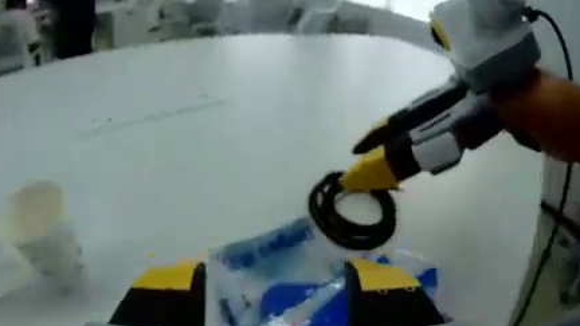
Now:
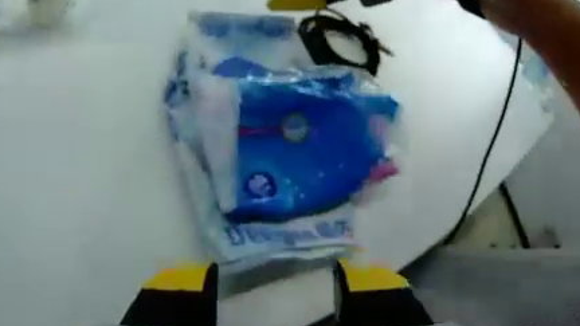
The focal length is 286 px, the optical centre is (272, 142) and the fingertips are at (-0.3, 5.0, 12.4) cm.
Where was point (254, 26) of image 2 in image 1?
[276, 242]
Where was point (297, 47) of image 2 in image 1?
[322, 243]
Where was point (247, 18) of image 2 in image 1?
[267, 236]
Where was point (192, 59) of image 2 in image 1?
[236, 302]
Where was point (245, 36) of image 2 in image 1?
[271, 257]
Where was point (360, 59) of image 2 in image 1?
[376, 217]
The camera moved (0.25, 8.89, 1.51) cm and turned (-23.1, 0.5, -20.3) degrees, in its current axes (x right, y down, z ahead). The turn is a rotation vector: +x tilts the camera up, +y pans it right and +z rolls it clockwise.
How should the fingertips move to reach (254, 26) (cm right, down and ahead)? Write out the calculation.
Same point in image 1: (276, 242)
Lens distortion: too large to triangulate
Depth ≈ 24.1 cm
Right of the camera ≈ -1.7 cm
Down from the camera ≈ -10.5 cm
From the fingertips = (right, down, depth) - fingertips = (-1.7, -10.5, 24.1) - (-0.3, 5.0, 12.4) = (-1.4, -15.5, 11.7) cm
Between the fingers? no
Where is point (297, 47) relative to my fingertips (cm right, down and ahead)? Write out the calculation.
Same point in image 1: (322, 243)
Lens distortion: too large to triangulate
Depth ≈ 27.5 cm
Right of the camera ≈ 2.4 cm
Down from the camera ≈ -9.5 cm
From the fingertips = (right, down, depth) - fingertips = (2.4, -9.5, 27.5) - (-0.3, 5.0, 12.4) = (2.7, -14.5, 15.1) cm
Between the fingers? no
